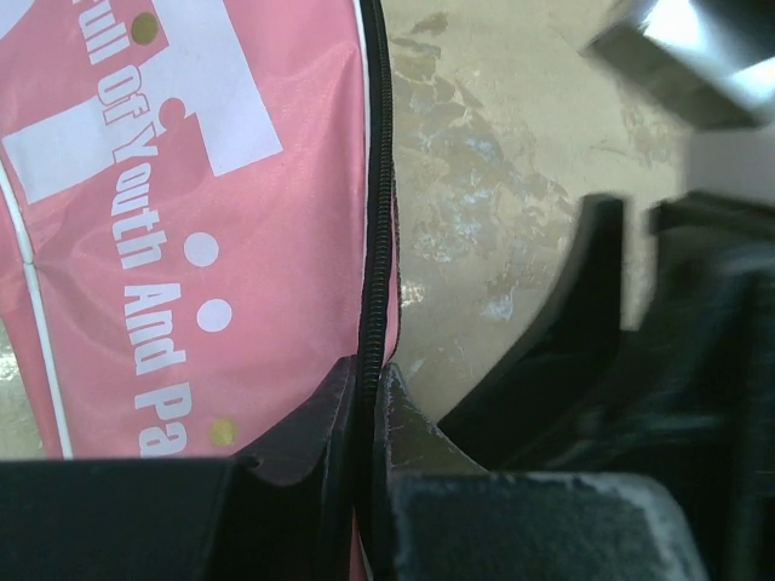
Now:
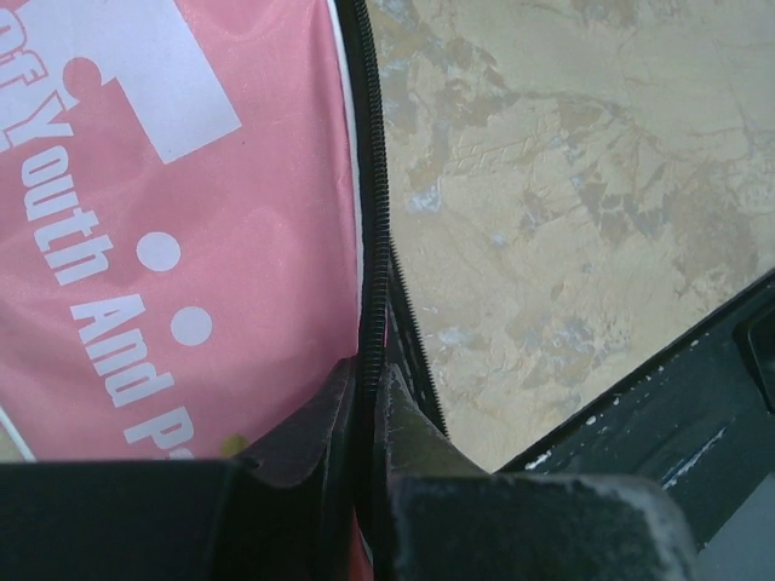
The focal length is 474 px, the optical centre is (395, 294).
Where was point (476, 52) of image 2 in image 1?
[550, 185]
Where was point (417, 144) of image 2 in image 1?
[495, 260]
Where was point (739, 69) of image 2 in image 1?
out of view
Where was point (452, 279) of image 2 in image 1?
hidden
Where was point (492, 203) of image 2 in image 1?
hidden
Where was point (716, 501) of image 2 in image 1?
out of view
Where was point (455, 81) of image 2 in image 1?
[531, 209]
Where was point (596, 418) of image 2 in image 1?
hidden
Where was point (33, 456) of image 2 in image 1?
hidden
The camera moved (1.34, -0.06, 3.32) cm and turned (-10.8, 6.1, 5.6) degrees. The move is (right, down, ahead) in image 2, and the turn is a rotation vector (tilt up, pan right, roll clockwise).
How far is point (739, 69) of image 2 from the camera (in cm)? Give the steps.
Match in image 1: out of view, so can't triangulate
Depth by eye ≈ 39.6 cm
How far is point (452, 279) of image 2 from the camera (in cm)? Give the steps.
Match in image 1: hidden, so can't triangulate
Depth by eye ≈ 23.7 cm
